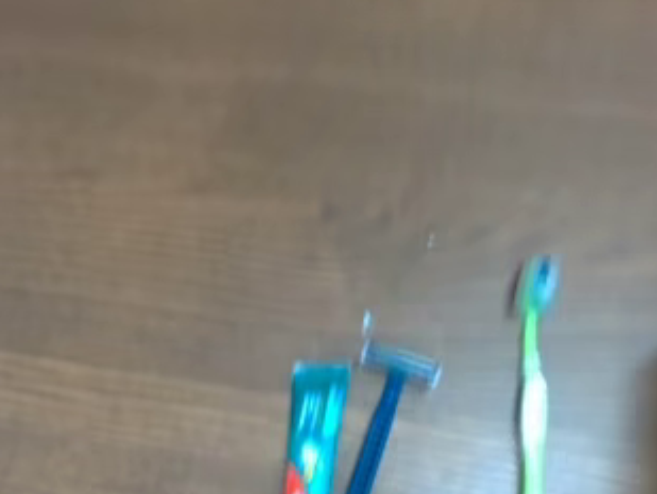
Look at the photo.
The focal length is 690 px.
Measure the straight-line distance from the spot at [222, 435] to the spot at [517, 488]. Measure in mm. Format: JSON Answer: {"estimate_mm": 160}
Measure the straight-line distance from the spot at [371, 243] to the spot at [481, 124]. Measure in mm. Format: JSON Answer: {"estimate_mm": 110}
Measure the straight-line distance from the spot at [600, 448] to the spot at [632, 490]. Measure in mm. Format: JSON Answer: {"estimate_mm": 27}
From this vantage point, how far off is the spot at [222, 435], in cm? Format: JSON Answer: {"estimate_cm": 37.0}
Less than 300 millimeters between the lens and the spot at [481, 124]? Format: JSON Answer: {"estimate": false}
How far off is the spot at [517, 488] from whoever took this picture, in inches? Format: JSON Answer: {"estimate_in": 13.8}
